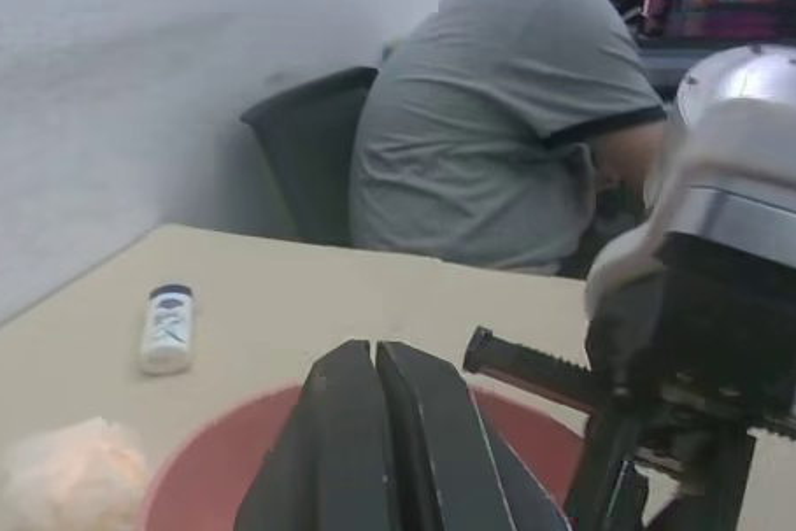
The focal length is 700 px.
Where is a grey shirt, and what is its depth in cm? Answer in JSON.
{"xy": [502, 93], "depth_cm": 88.6}
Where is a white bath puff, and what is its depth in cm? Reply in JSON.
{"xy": [78, 486], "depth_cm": 40.3}
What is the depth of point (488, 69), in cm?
89.1
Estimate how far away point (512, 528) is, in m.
0.06
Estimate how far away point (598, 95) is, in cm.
86.5
